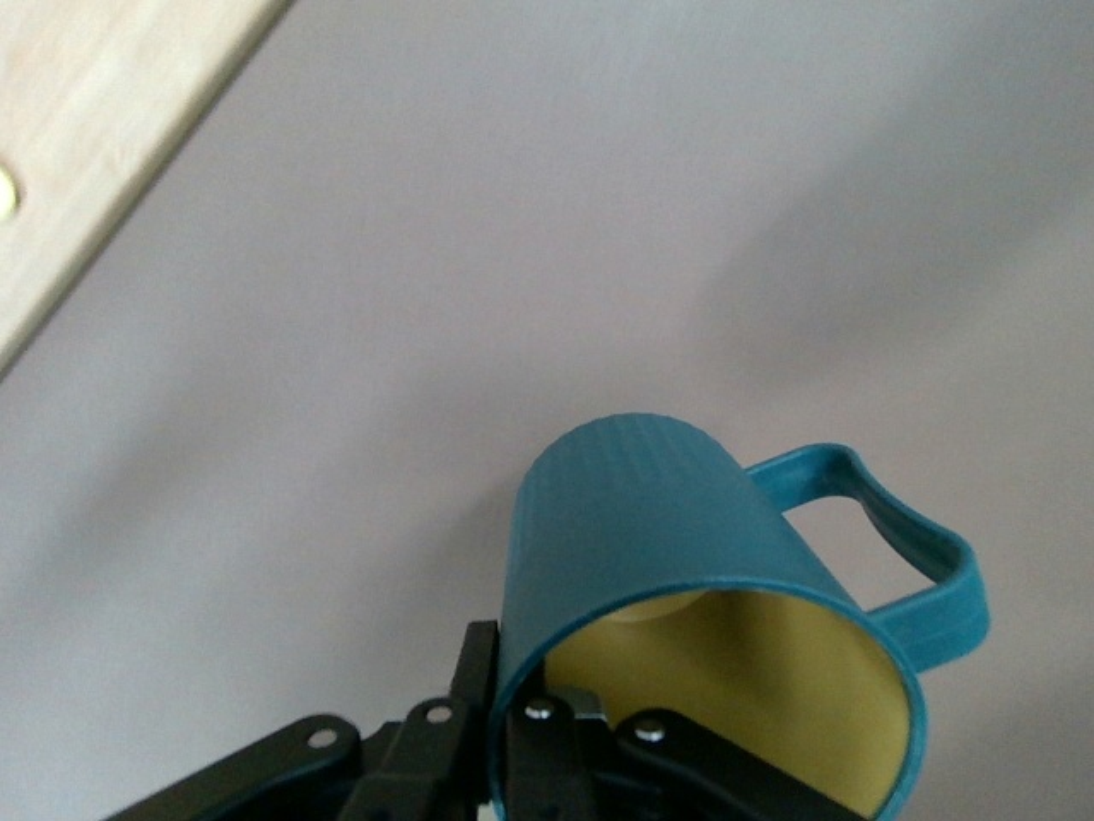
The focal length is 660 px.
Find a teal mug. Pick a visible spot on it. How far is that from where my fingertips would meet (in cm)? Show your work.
Where the fingertips would meet: pixel (507, 654), depth ≈ 16.4 cm
Teal mug: pixel (662, 585), depth ≈ 13.2 cm
Ahead = object depth − fingertip depth = 13.2 − 16.4 = -3.2 cm
Right of the fingertips ≈ 3.3 cm
Down from the fingertips ≈ -2.5 cm
Total distance = √(ahead² + right² + down²) = √((-3.2)² + 3.3² + (-2.5)²) = 5.2 cm
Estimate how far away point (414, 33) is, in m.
0.297
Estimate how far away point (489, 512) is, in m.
0.372
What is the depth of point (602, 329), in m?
0.339
